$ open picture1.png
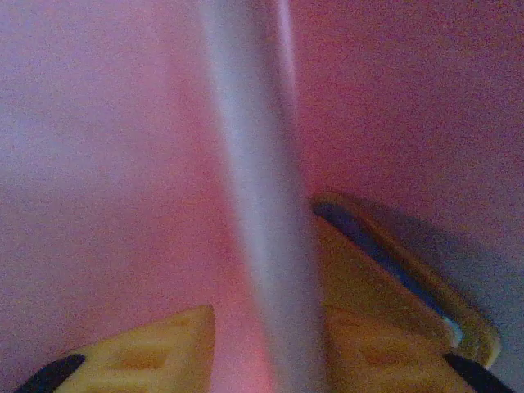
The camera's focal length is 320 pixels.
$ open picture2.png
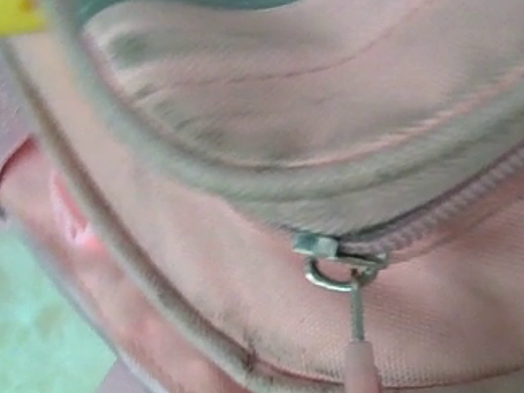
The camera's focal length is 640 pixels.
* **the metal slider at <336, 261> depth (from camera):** 11.6 centimetres
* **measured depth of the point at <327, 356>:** 11.8 centimetres
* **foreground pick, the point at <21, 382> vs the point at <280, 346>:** the point at <280, 346>
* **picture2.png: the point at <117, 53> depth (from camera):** 11.7 centimetres
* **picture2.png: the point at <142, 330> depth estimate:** 17.5 centimetres
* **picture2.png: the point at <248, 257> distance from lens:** 12.8 centimetres
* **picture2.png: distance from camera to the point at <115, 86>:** 11.6 centimetres
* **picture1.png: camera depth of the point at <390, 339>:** 7.1 centimetres
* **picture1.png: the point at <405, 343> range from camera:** 6.9 centimetres
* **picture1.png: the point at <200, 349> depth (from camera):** 7.6 centimetres
